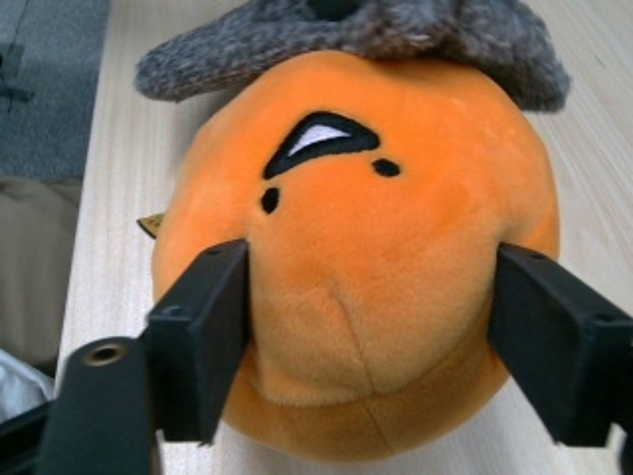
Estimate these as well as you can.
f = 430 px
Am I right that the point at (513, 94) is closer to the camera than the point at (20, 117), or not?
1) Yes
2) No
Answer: 1
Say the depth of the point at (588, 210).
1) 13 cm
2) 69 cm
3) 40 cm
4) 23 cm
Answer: 4
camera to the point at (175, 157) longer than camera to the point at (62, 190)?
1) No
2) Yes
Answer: 1
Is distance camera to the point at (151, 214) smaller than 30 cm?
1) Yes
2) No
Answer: 1
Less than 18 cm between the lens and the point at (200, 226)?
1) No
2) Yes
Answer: 2
